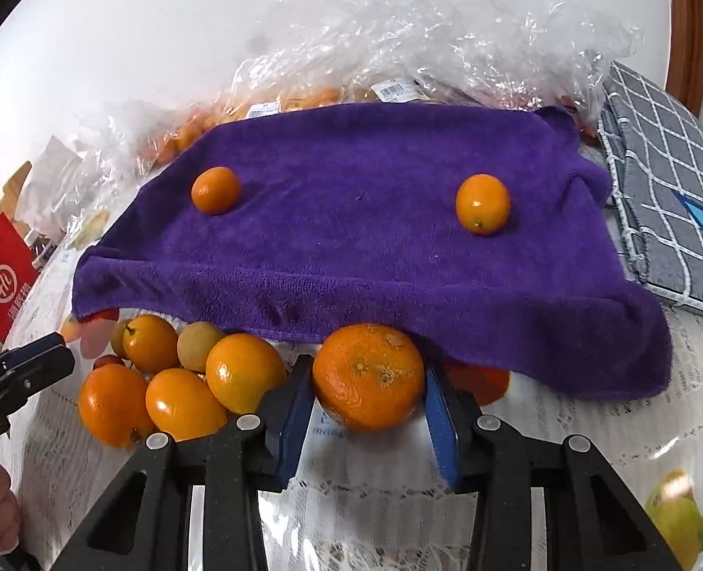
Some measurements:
The 3D distance between the surface at (480, 303) and the surface at (555, 274) comes to 7.0 centimetres.
By my estimate, the surface at (187, 209) is 24.3 centimetres from the camera.
Of the surface at (555, 274) and the surface at (568, 79), the camera is farther from the surface at (568, 79).
In the depth comparison of the surface at (298, 259) and the surface at (480, 303), the closer one is the surface at (480, 303).
By my estimate, the surface at (224, 300) is 13.6 centimetres from the camera.
The surface at (155, 233) sits 22.2 centimetres from the camera.
